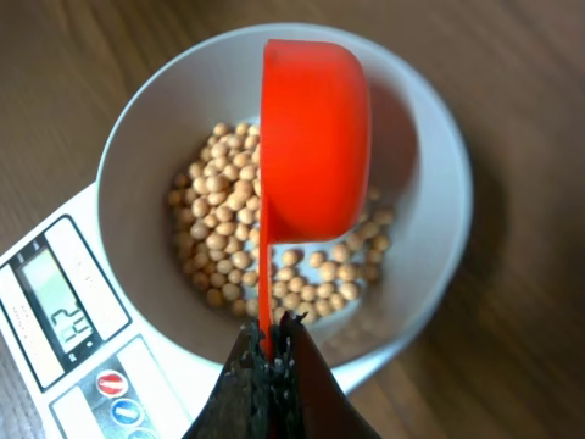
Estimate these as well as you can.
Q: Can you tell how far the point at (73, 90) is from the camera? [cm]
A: The point at (73, 90) sits about 24.1 cm away.
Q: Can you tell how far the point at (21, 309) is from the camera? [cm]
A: The point at (21, 309) sits about 18.6 cm away.
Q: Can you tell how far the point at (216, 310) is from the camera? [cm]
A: The point at (216, 310) sits about 15.3 cm away.
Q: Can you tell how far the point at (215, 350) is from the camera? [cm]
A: The point at (215, 350) sits about 12.0 cm away.
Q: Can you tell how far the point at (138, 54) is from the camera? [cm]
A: The point at (138, 54) sits about 24.7 cm away.
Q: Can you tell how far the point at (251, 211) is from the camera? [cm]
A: The point at (251, 211) sits about 16.1 cm away.
